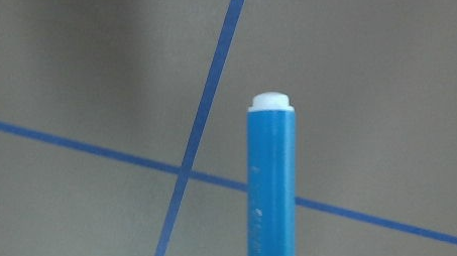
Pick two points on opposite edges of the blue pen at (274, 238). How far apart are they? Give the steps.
Actual span: about 1.3 cm
Opposite edges: (248, 238), (294, 238)
Span in the image = 294 - 248 = 46 px
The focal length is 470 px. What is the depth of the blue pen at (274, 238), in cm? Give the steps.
Depth = focal length * actual span / span in the image = 470 * 1.3 / 46 = 13.3 cm
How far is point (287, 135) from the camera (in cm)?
13.0
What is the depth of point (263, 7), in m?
0.359
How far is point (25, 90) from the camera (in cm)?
42.3
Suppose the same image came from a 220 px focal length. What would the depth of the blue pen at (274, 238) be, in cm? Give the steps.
Depth = focal length * actual span / span in the image = 220 * 1.3 / 46 = 6.2 cm
